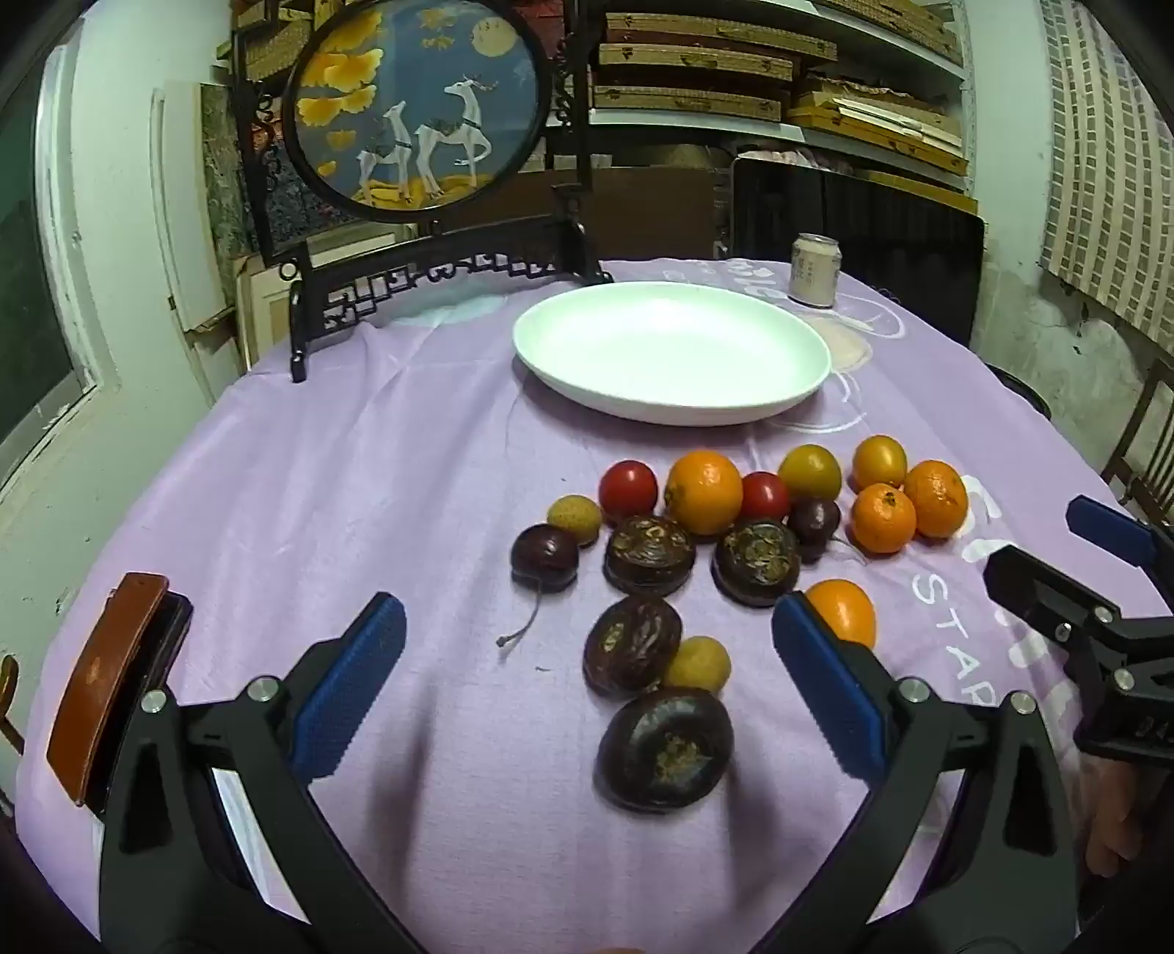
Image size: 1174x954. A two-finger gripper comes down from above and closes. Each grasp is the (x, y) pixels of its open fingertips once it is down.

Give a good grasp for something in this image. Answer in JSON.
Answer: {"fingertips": [[849, 453], [927, 556]]}

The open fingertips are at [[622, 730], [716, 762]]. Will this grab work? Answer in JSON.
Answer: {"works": false, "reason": "too_narrow"}

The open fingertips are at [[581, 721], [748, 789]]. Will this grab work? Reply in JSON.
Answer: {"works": true}

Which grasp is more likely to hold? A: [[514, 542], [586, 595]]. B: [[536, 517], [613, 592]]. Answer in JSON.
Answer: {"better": "A", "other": "slips"}

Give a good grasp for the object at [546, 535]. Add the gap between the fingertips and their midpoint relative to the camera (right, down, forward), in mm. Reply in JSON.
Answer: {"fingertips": [[515, 526], [578, 618]], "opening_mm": 62, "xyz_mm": [-19, 46, 199]}

